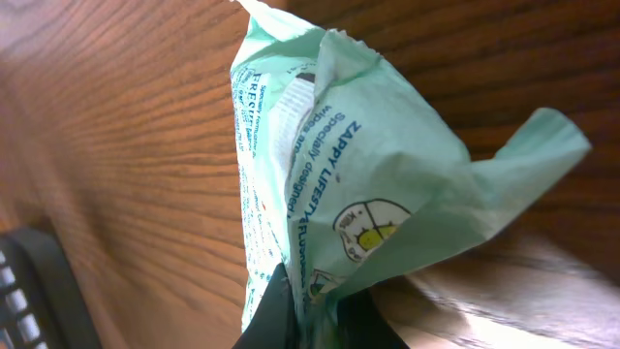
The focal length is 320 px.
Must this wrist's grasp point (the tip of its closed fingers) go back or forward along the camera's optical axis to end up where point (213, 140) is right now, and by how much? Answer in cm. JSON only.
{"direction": "forward", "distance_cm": 4.2}

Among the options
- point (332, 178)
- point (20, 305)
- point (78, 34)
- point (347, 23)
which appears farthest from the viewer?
point (20, 305)

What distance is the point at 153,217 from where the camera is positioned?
19.6 centimetres

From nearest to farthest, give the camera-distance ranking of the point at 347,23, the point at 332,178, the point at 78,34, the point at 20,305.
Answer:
the point at 332,178, the point at 347,23, the point at 78,34, the point at 20,305

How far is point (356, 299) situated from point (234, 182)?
0.269 ft

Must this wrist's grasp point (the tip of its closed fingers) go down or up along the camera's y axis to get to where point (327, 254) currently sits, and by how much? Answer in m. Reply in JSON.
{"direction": "up", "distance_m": 0.017}

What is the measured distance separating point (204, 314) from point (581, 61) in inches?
8.08

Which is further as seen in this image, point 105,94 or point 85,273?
point 85,273

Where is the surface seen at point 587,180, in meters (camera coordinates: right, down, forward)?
(0.058, 0.002, 0.065)

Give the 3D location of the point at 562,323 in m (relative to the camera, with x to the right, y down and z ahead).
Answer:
(0.061, 0.036, 0.075)

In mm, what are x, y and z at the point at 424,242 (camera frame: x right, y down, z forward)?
(26, 16, 71)

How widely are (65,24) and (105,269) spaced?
21.1cm

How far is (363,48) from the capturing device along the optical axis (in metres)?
0.078

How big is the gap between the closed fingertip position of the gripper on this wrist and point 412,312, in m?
0.036

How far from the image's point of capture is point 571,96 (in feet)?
0.205

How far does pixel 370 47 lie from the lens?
0.084 metres

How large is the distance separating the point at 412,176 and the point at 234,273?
0.395 feet

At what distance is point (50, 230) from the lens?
384 millimetres

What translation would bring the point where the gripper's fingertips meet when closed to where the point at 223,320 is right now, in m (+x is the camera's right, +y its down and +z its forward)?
(-0.048, 0.049, 0.083)

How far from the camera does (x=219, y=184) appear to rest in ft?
0.470

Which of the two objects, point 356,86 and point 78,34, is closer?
point 356,86

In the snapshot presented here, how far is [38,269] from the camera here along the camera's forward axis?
1.157 ft

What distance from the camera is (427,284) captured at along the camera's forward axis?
0.309ft

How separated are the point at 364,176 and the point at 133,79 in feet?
0.497

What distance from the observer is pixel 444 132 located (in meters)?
0.069

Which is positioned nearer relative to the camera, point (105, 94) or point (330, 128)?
point (330, 128)

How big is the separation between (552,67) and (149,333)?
317 millimetres
